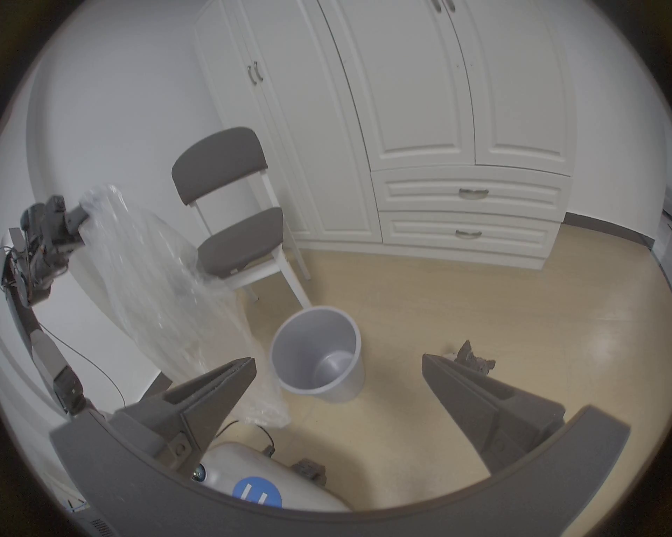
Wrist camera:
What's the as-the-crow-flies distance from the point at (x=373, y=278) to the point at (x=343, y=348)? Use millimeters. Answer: 396 millimeters
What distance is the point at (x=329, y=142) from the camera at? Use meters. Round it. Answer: 0.67 meters
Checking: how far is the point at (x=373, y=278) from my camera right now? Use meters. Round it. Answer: 0.86 meters
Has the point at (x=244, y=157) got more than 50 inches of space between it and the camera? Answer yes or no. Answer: no
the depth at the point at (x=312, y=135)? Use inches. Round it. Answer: 27 inches
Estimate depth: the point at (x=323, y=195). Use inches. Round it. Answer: 34 inches
